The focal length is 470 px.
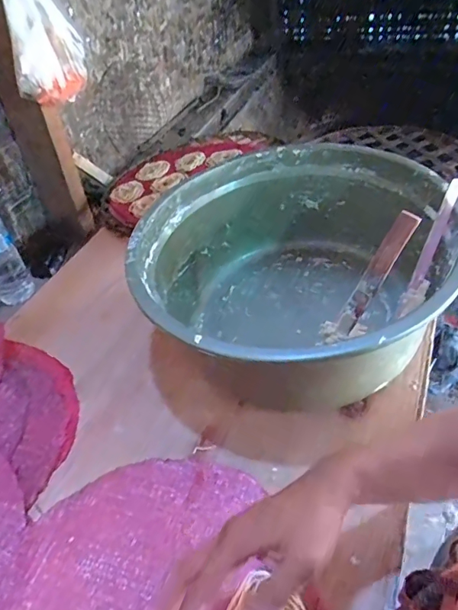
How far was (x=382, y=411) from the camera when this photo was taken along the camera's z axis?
22.63 inches

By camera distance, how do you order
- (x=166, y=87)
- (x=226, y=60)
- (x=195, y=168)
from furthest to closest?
1. (x=226, y=60)
2. (x=166, y=87)
3. (x=195, y=168)

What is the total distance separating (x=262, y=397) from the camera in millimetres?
616

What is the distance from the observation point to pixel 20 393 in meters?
0.681

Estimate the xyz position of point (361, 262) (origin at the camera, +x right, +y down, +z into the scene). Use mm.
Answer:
(215, -69, 750)

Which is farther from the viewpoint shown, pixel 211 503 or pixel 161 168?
pixel 161 168

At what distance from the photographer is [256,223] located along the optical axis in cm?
79.8

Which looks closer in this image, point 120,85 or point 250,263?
point 250,263

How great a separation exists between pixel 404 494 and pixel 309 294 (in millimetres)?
401

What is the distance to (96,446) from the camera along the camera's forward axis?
2.015ft

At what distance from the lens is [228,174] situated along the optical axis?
0.736 m

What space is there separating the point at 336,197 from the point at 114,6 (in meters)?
0.863

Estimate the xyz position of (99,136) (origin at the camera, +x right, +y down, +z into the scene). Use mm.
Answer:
(-337, -443, 1241)

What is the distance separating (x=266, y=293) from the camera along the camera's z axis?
0.762 m

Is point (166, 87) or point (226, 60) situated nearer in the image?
point (166, 87)

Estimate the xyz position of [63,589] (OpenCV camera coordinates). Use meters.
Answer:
(-0.161, 0.279, 0.494)

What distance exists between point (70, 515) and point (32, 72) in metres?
0.713

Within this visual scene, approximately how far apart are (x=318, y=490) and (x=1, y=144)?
942 mm

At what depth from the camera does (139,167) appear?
1.110 meters

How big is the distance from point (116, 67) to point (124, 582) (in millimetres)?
1204

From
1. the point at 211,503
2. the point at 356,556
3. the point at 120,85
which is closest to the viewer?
the point at 356,556

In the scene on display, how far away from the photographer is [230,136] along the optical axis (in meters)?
1.164

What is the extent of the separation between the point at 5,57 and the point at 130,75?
49.7cm
